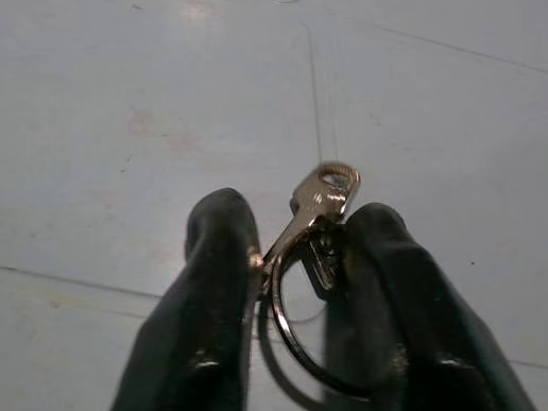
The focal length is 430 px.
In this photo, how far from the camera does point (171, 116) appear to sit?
0.12 metres

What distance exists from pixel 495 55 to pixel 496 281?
0.335 ft

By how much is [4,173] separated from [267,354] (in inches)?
3.00

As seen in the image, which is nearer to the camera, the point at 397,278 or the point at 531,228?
the point at 397,278

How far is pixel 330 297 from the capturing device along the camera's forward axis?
0.346 feet

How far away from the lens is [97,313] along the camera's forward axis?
93 mm

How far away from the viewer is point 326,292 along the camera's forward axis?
0.356 ft

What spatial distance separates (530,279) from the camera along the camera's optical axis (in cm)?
12.0

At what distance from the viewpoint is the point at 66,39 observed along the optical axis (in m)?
0.13

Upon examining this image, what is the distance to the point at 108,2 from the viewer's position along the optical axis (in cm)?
14.0

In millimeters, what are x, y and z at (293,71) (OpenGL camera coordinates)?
(6, 44, -143)

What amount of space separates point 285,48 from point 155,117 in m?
0.05

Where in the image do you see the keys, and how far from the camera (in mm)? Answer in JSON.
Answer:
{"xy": [314, 216], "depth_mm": 115}

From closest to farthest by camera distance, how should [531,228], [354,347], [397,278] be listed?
[397,278] < [354,347] < [531,228]

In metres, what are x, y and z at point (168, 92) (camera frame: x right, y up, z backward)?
(-0.032, 0.034, -0.129)

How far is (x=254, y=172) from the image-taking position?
0.12m

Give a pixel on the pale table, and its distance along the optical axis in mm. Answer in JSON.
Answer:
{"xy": [449, 108], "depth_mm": 150}

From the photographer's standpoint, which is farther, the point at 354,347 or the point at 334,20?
the point at 334,20

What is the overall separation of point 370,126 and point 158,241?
0.246 feet
